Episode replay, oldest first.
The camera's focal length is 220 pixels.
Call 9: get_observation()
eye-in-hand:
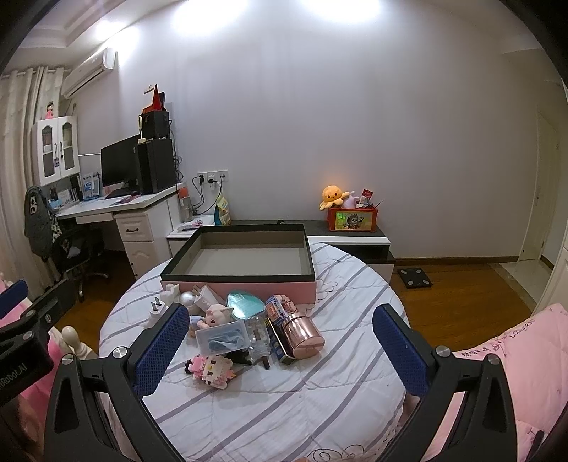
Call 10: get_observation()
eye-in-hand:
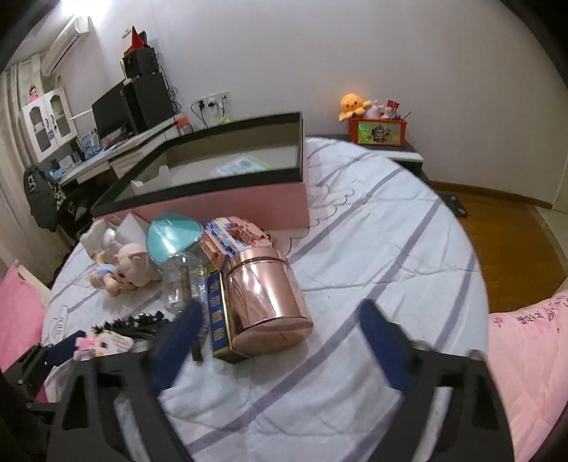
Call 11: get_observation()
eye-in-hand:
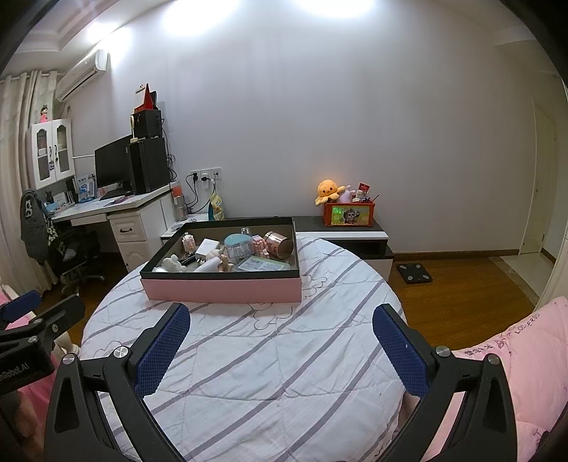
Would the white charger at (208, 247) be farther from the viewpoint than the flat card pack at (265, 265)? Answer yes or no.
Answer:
Yes
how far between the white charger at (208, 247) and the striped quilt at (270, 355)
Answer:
0.284 m
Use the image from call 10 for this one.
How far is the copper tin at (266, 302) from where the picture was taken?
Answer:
0.107 m
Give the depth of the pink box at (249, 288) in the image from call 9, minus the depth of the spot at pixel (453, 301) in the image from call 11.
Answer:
-0.817 m
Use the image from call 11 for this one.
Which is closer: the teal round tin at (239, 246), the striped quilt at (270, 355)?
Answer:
The striped quilt
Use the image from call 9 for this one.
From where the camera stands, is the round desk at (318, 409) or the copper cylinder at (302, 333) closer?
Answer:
The round desk
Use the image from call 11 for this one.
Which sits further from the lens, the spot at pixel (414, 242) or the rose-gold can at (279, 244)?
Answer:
The spot at pixel (414, 242)
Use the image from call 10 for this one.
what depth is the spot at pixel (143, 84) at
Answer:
0.868 m
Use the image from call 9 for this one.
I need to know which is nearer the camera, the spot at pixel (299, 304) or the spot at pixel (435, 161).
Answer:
The spot at pixel (299, 304)
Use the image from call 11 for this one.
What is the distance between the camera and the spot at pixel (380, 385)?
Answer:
0.190 m
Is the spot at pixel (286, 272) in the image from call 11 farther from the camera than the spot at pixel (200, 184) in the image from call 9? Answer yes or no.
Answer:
No
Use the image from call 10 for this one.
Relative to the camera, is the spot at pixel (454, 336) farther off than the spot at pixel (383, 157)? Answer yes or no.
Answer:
No
